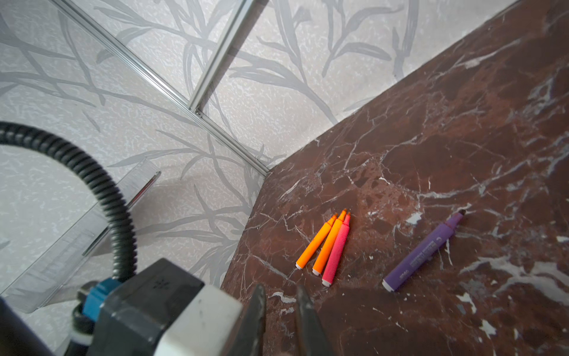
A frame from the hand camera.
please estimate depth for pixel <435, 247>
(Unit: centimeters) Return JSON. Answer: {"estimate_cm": 23.0}
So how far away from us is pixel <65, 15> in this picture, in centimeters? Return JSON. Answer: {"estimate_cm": 64.1}
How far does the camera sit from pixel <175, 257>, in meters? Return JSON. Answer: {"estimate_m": 0.620}
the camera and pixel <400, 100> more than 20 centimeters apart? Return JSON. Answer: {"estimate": true}
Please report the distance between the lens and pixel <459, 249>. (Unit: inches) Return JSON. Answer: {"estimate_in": 8.6}
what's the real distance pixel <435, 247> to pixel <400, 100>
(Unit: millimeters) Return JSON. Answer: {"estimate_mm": 334}
